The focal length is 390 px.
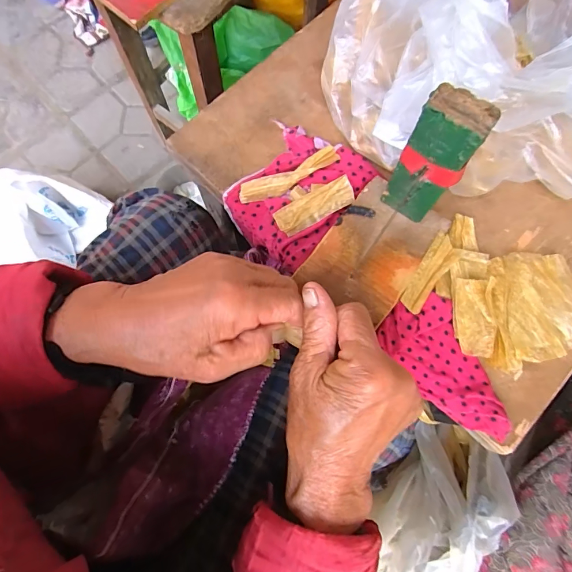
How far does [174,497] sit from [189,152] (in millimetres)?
295

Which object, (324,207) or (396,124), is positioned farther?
(324,207)

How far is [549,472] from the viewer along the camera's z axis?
41.3 cm

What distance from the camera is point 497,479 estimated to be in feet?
1.300

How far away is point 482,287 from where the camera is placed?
310 mm

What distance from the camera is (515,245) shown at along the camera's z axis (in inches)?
13.48

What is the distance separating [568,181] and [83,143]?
920 mm

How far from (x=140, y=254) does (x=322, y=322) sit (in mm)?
186

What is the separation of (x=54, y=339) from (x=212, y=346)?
3.55 inches

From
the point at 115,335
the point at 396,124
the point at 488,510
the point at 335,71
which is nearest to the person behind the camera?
the point at 115,335

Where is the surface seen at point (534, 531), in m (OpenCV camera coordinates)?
(0.250, 0.247, 0.394)

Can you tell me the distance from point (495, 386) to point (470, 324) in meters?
0.054

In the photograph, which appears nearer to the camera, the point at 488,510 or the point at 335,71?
the point at 335,71

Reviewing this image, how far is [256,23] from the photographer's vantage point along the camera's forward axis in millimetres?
723

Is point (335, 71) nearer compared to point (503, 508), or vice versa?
point (335, 71)

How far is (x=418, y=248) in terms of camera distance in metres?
0.323

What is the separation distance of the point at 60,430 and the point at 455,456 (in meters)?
0.488

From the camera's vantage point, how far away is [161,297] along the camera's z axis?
0.740ft

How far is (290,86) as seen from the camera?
0.384 meters

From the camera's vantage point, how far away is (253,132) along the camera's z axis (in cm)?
37.1

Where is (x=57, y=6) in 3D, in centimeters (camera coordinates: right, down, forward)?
(-56.7, -69.3, 96.9)

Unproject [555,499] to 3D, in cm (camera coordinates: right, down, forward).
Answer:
(27.5, 21.8, 39.9)

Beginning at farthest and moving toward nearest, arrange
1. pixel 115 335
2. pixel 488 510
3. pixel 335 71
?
pixel 488 510
pixel 335 71
pixel 115 335
